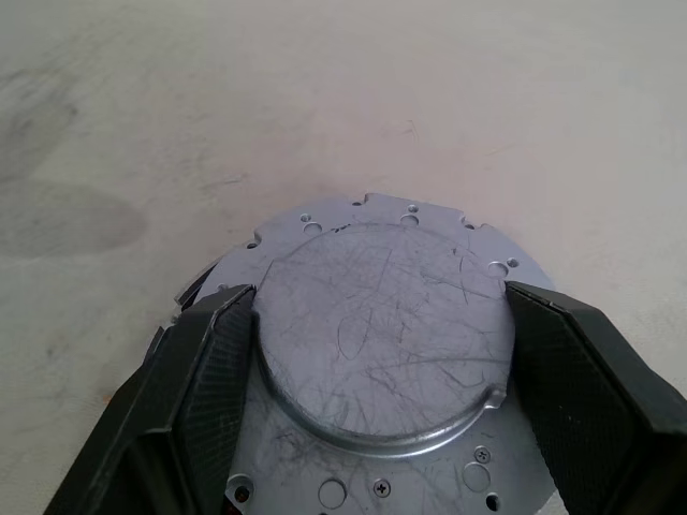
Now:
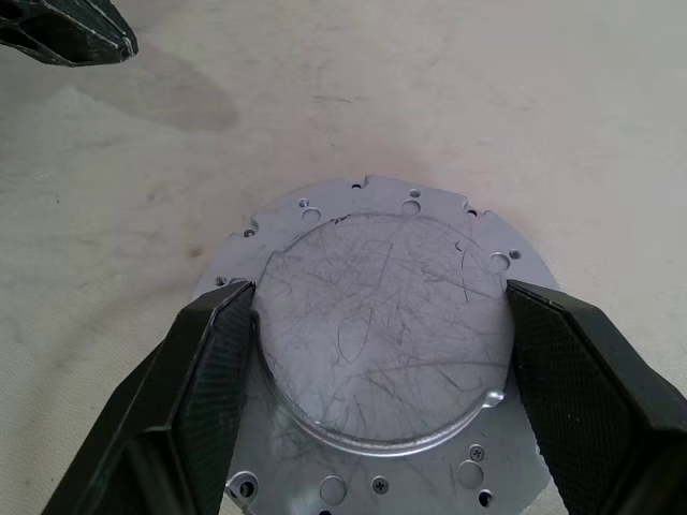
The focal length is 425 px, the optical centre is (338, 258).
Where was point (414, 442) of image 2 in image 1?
moved
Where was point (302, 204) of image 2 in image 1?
moved
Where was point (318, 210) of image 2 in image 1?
moved
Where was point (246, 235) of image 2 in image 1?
moved
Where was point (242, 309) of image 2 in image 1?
on the gripper
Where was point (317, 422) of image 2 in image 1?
moved
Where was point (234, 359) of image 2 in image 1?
on the gripper
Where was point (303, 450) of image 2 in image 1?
moved
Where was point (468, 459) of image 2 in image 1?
moved
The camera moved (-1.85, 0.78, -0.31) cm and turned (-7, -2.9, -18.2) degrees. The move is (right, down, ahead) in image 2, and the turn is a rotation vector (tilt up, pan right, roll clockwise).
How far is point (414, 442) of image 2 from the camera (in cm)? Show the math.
Match in image 1: it moved, so can't triangulate
Estimated depth ≈ 8.1 cm
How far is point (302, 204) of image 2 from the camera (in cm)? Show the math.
Match in image 1: it moved, so can't triangulate
Estimated depth ≈ 11.8 cm
